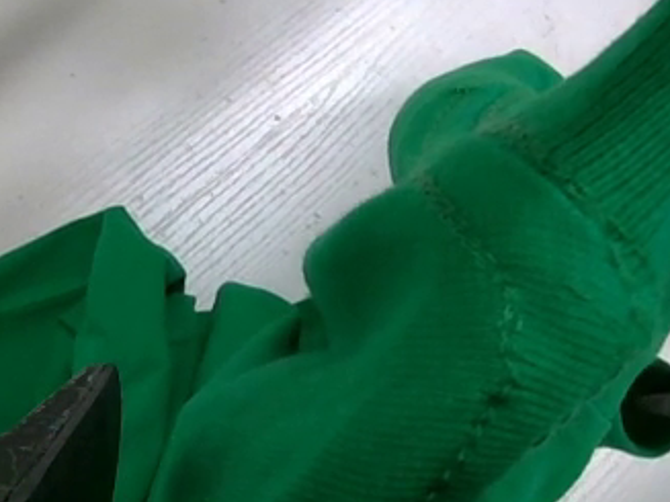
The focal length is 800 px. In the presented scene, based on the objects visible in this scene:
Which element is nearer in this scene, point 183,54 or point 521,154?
point 521,154

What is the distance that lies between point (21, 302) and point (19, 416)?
5.0cm

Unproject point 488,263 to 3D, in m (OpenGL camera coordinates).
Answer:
(0.013, -0.001, -0.069)

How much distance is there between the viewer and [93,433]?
0.12m

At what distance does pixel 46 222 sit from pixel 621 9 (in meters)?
0.31

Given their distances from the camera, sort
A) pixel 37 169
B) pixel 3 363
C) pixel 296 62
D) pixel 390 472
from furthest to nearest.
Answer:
pixel 296 62
pixel 37 169
pixel 3 363
pixel 390 472

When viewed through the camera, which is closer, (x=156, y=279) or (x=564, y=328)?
(x=564, y=328)

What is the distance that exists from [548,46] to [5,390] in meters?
0.31

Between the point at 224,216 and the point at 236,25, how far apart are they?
95mm

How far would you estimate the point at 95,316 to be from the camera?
1.085 ft

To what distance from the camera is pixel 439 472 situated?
0.221 ft

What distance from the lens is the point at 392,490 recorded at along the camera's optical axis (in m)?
0.07

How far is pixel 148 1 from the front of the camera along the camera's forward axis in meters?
0.39

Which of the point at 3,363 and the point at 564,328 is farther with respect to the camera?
the point at 3,363

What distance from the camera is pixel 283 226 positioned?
0.38m

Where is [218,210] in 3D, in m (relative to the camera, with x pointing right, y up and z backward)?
(-0.055, 0.019, -0.373)

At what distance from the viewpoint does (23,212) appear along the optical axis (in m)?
0.35

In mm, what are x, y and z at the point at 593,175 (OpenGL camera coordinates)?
(21, 6, -70)

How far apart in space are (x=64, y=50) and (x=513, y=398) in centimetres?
35.5

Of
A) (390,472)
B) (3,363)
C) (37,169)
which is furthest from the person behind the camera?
(37,169)

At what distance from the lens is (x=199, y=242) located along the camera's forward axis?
368 mm

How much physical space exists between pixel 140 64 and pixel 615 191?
0.34 meters

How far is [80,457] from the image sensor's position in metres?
0.11
